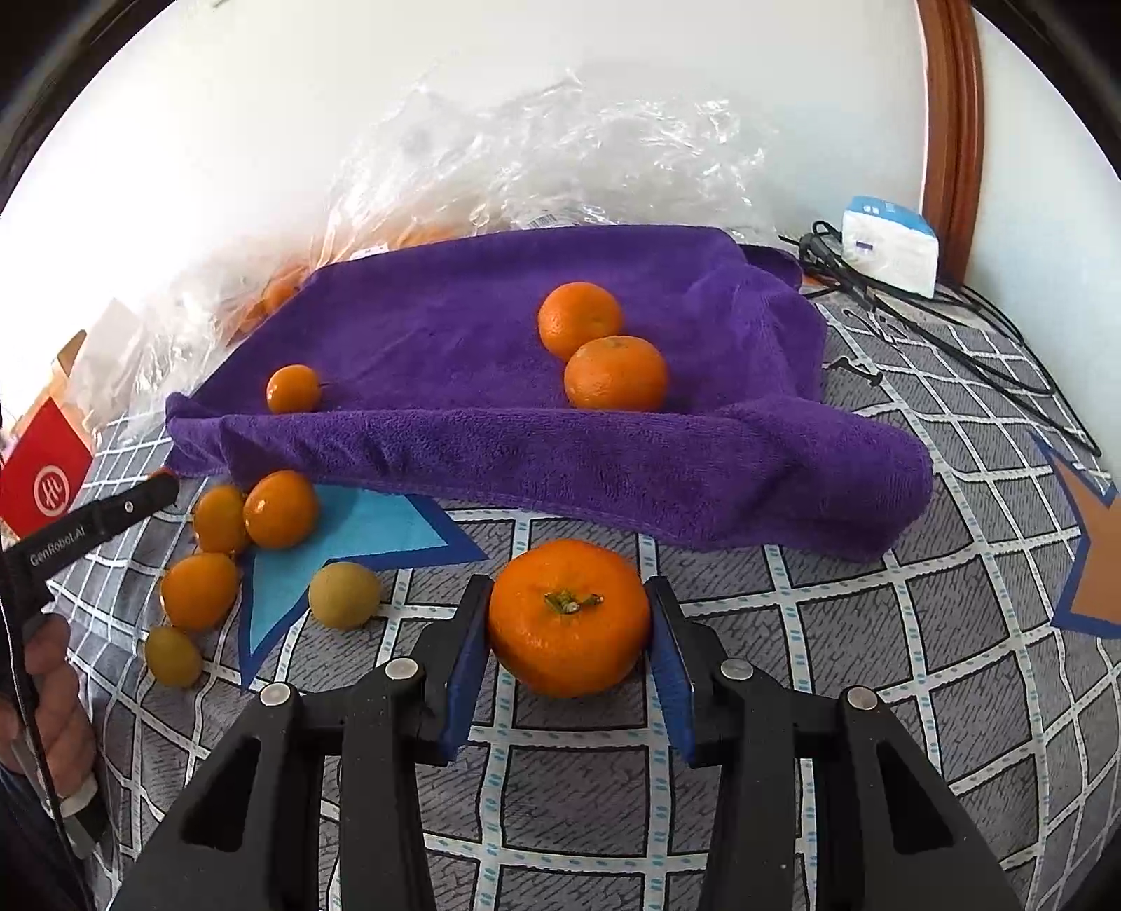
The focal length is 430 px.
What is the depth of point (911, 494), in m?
0.097
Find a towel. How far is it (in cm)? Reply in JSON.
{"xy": [491, 393], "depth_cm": 19.9}
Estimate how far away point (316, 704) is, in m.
0.064
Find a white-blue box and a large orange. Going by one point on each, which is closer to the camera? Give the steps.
White-blue box: pixel (890, 242), depth: about 23.9 cm
Large orange: pixel (569, 617), depth: about 9.2 cm
Comparison: 9.2 < 23.9
Answer: large orange
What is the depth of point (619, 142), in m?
0.285
